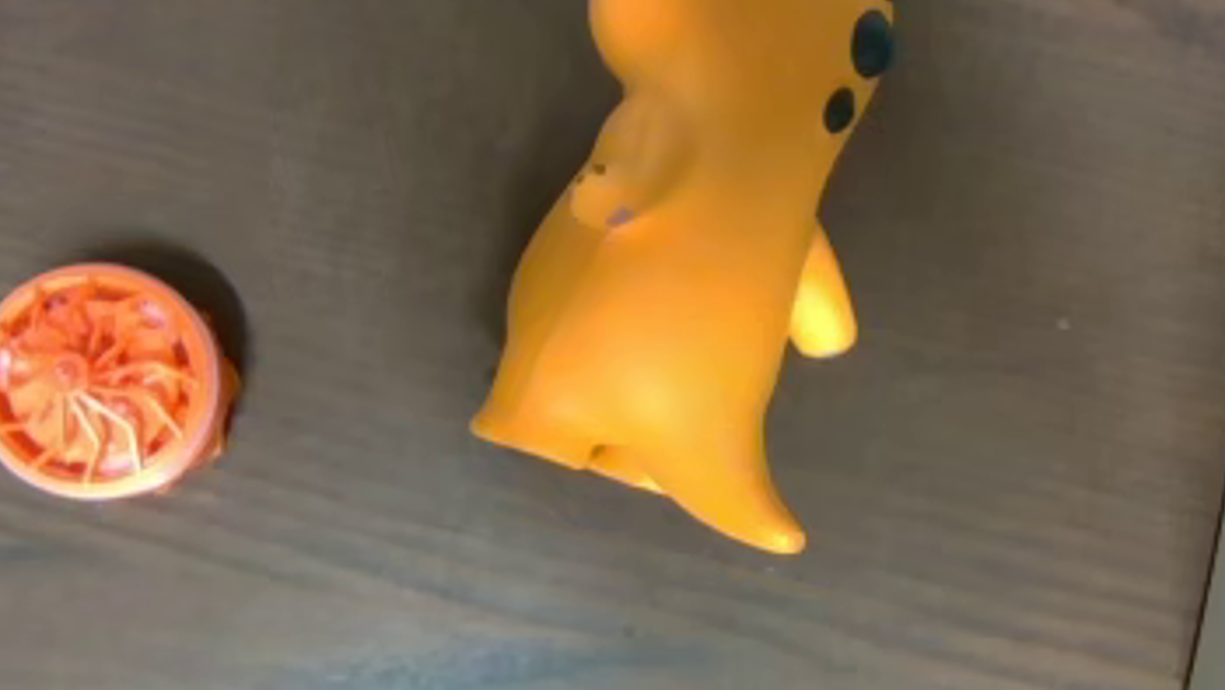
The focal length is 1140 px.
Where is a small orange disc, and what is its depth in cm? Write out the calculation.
Location: (99, 366)
Endpoints: (43, 275), (151, 491)
Span in the image = √((151 - 43)² + (491 - 275)²) = 241 px
Actual span ≈ 5.2 cm
Distance from the camera = focal length · actual span / span in the image = 1140 · 5.2 / 241 = 24.6 cm
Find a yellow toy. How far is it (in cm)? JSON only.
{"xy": [673, 274], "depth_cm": 22.1}
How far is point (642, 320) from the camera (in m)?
0.221
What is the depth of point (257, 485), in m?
0.274
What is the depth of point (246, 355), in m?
0.274
